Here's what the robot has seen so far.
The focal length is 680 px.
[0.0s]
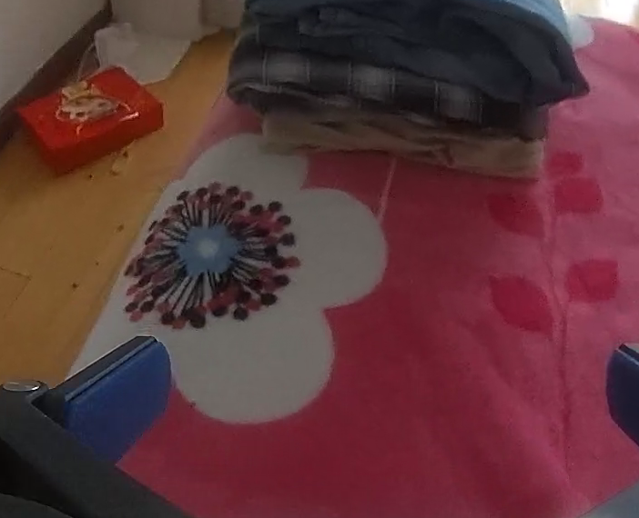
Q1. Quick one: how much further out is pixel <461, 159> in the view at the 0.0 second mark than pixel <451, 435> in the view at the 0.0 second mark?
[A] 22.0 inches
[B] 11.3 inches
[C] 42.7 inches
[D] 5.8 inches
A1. D

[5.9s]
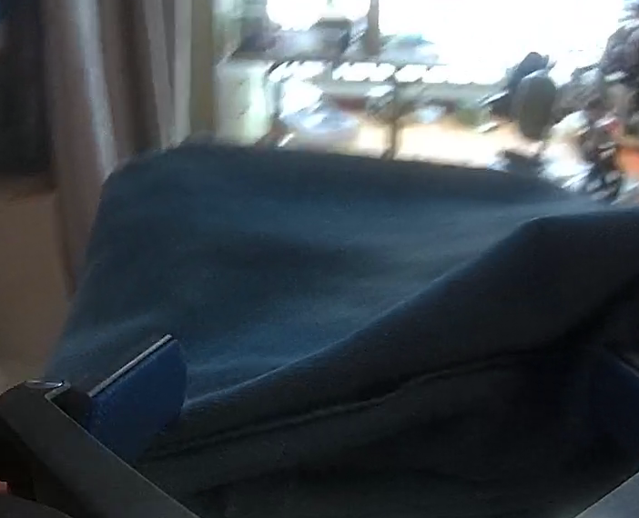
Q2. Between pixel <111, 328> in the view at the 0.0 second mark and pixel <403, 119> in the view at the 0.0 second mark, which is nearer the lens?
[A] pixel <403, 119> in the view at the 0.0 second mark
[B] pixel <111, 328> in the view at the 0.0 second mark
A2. B

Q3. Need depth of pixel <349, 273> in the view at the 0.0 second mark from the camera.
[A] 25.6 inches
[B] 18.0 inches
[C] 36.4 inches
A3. B

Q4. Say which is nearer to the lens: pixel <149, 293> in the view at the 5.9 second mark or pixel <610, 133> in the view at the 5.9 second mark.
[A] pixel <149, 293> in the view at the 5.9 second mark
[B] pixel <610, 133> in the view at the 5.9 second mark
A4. A

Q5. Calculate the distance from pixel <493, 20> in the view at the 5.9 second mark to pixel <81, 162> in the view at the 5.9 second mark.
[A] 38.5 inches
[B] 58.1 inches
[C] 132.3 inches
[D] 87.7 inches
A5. D

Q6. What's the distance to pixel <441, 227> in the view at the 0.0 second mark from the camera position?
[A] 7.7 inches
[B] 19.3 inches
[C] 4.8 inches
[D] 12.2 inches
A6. B

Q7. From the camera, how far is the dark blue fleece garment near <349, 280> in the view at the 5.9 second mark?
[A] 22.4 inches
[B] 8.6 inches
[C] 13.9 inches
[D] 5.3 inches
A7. B

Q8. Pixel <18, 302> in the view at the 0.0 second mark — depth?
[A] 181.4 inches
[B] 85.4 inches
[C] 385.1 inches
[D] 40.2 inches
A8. D

